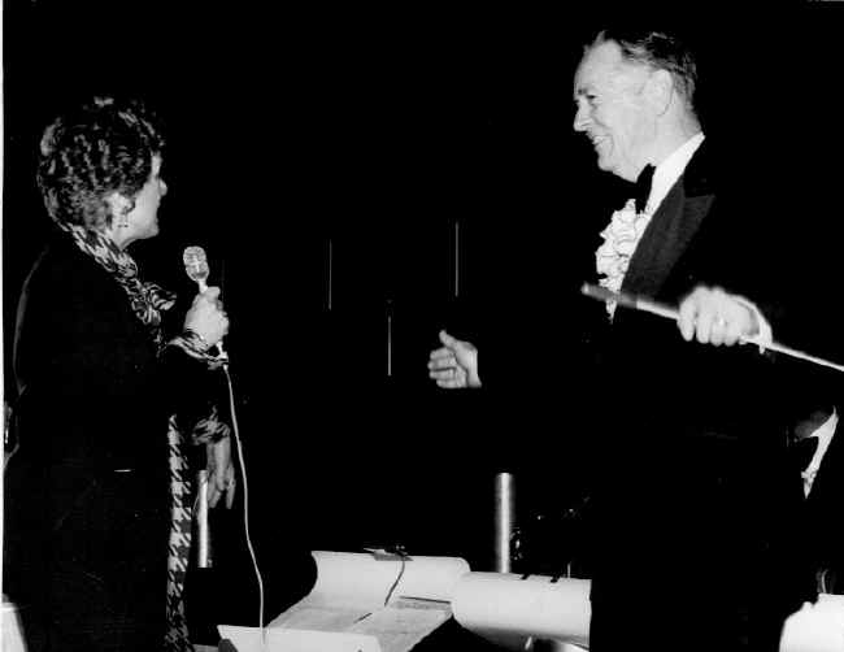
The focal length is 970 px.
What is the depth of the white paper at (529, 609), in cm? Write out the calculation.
Edge pixels: (451, 598), (591, 613)
True span ~ 30.0 cm
Span in the image = sqrt((591 - 451)**2 + (613 - 598)**2) = 141 px
Distance from the camera = focal length * true span / span in the image = 970 * 30.0 / 141 = 206.4 cm
